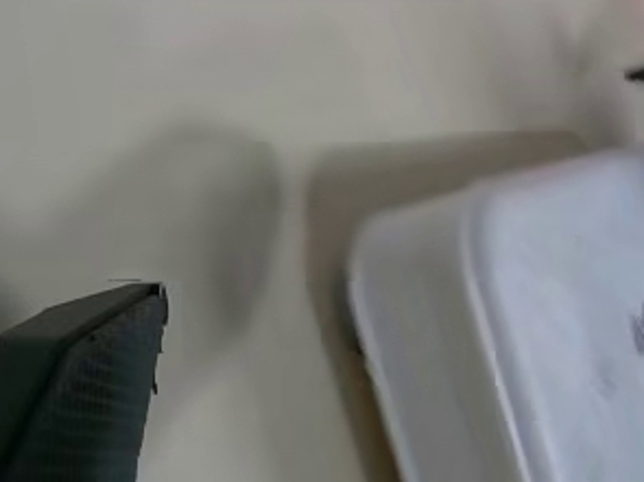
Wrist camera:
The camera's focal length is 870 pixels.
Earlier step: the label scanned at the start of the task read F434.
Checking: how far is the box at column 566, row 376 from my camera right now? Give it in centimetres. That's 15 cm.
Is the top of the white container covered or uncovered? The top of the white container is covered.
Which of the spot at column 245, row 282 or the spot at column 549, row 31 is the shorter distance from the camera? The nearer one is the spot at column 245, row 282.
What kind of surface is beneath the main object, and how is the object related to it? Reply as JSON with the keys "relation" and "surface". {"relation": "on", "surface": "pale, plain surface"}
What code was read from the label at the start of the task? F434
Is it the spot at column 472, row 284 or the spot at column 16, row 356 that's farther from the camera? The spot at column 472, row 284 is the more distant one.
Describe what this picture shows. A blurry close-up shows a white box-like container with rounded corners on a pale surface, with shadows around it and a dark, ridged gripper finger at the lower left.
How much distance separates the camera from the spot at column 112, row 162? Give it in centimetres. Looks like 12 cm.
